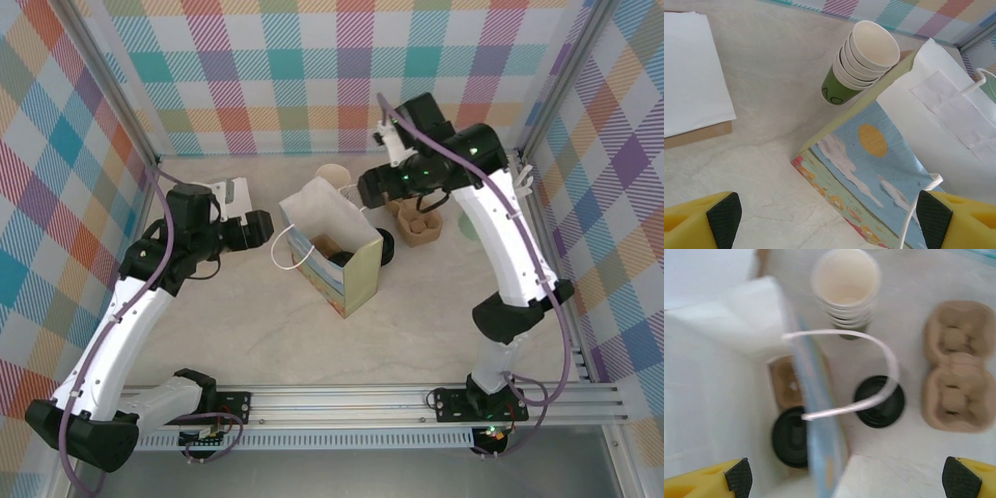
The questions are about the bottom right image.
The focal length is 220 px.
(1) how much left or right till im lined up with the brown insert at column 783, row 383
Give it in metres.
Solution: left 0.117
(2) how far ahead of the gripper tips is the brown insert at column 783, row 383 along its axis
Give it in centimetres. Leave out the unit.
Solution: 31.6
